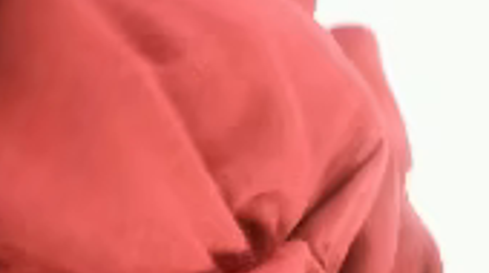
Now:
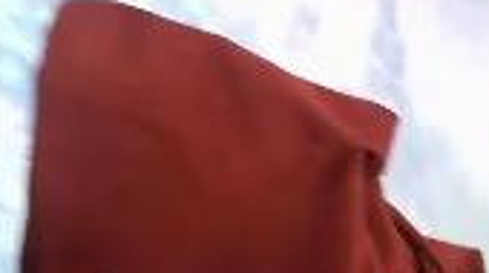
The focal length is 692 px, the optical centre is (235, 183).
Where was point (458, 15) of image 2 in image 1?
out of view
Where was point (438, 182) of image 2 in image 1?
out of view
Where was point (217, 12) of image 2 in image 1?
out of view
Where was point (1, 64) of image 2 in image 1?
out of view
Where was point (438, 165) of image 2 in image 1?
out of view
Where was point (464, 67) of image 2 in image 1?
out of view
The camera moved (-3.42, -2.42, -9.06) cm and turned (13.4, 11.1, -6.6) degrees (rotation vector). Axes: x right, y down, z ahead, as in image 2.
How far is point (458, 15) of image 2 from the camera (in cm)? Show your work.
Same point in image 1: out of view, so can't triangulate
Estimated depth ≈ 45.5 cm
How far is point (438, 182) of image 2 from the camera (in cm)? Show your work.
Same point in image 1: out of view, so can't triangulate
Estimated depth ≈ 45.7 cm
